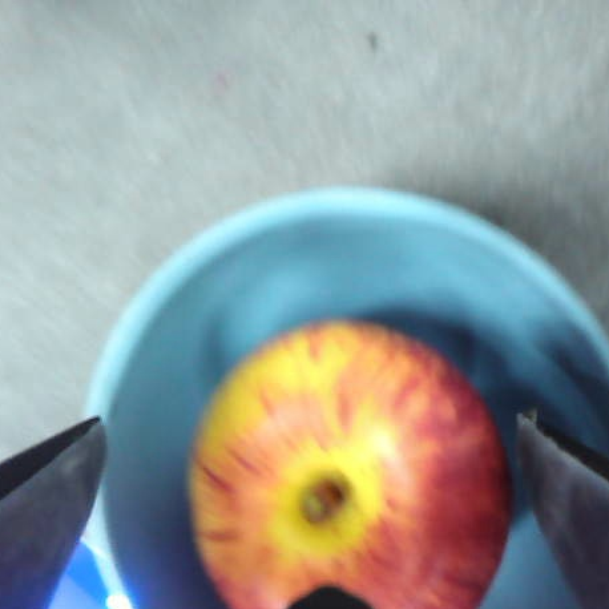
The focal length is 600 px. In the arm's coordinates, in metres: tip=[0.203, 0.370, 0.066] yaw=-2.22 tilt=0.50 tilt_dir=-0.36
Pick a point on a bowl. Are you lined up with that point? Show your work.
Bowl: pixel (184, 313)
Going straight down, the gripper lands at: (319, 433)
Offset right in the image: about -0.035 m
Offset up in the image: about 0.028 m
Image right, in the arm's axes = (cos(yaw), sin(yaw)) = (cos(-2.22), sin(-2.22)) = (-0.605, -0.797)
Image up, in the arm's axes = (-sin(yaw), cos(yaw)) = (0.797, -0.605)
Move = offset right * image right + offset up * image up = -0.035 * (-0.605, -0.797) + 0.028 * (0.797, -0.605) = (0.043, 0.011) m
Target = tip + move = (0.203, 0.370) + (0.043, 0.011) = (0.246, 0.381) m
Length of the move = sqrt(0.043^2 + 0.011^2) = 0.044 m
Lined up (within 0.02 m)? 0.044 >= 0.02, so no
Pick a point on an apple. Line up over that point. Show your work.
Apple: pixel (350, 486)
Going straight down, the gripper lands at: (319, 433)
Offset right in the image: about 0.008 m
Offset up in the image: about -0.009 m
Image right, in the arm's axes = (cos(yaw), sin(yaw)) = (cos(-2.22), sin(-2.22)) = (-0.605, -0.797)
Image up, in the arm's axes = (-sin(yaw), cos(yaw)) = (0.797, -0.605)
Move = offset right * image right + offset up * image up = 0.008 * (-0.605, -0.797) + (-0.009) * (0.797, -0.605) = (-0.012, -0.001) m
Target = tip + move = (0.203, 0.370) + (-0.012, -0.001) = (0.191, 0.369) m
Length of the move = sqrt((-0.012)^2 + (-0.001)^2) = 0.012 m
Lined up already (within 0.02 m)? 0.012 < 0.02, so yes
